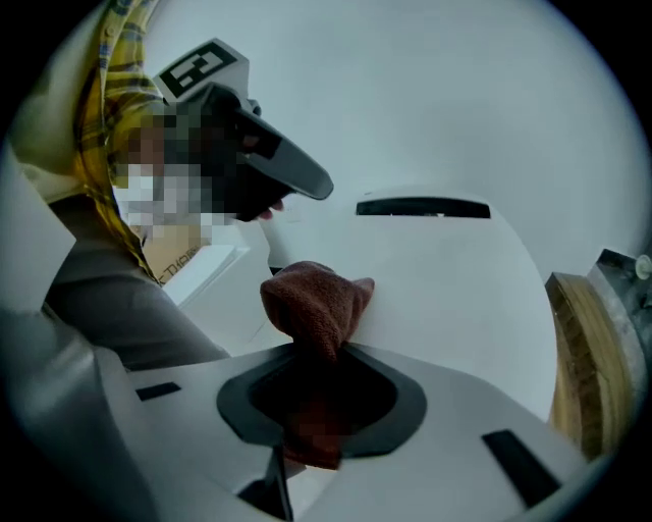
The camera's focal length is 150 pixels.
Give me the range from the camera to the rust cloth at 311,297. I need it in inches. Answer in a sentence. In this image, the depth of the rust cloth at 311,297 is roughly 4.0 in.
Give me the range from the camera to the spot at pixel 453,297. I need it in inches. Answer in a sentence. In this image, the depth of the spot at pixel 453,297 is roughly 6.3 in.
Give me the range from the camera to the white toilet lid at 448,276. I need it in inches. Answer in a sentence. In this image, the depth of the white toilet lid at 448,276 is roughly 7.1 in.
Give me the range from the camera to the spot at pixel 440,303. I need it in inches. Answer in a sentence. In this image, the depth of the spot at pixel 440,303 is roughly 6.4 in.
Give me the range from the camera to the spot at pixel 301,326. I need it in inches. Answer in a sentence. In this image, the depth of the spot at pixel 301,326 is roughly 3.7 in.
